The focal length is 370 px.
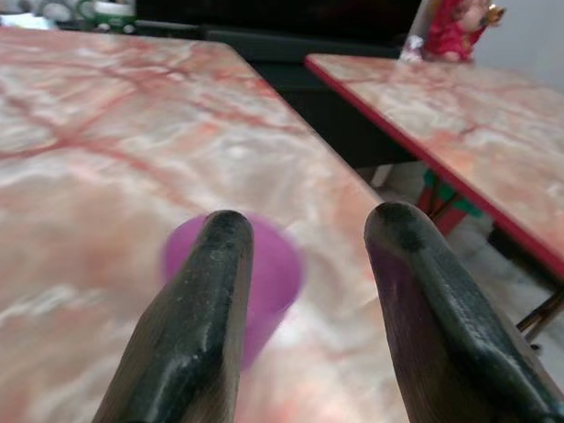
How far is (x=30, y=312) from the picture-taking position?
232 millimetres

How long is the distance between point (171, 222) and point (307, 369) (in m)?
0.165

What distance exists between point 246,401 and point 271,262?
3.54 inches

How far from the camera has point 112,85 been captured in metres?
0.485

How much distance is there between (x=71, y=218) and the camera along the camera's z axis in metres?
0.298

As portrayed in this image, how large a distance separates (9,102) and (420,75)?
85.4 cm

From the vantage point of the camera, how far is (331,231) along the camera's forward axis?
1.164 feet

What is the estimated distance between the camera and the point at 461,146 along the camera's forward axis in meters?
0.622

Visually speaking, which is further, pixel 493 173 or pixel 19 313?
pixel 493 173

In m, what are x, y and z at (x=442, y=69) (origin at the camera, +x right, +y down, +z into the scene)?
(0.455, -0.403, 1.013)

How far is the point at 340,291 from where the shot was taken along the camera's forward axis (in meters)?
0.300

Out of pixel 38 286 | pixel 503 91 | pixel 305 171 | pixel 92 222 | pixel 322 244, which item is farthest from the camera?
pixel 503 91

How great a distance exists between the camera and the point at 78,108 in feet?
1.397

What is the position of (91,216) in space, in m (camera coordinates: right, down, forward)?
(-0.158, 0.004, 0.304)

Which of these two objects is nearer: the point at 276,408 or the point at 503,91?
the point at 276,408

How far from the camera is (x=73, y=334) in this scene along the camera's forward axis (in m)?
0.228

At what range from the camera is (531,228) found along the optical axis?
18.35 inches

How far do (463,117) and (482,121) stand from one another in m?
0.046

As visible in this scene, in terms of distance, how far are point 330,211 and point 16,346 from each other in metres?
0.274

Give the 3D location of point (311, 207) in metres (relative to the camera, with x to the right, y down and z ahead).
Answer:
(0.031, -0.005, 0.377)

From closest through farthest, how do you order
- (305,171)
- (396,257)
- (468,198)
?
(396,257) → (305,171) → (468,198)

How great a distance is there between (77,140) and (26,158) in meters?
0.053

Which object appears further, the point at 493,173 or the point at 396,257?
the point at 493,173
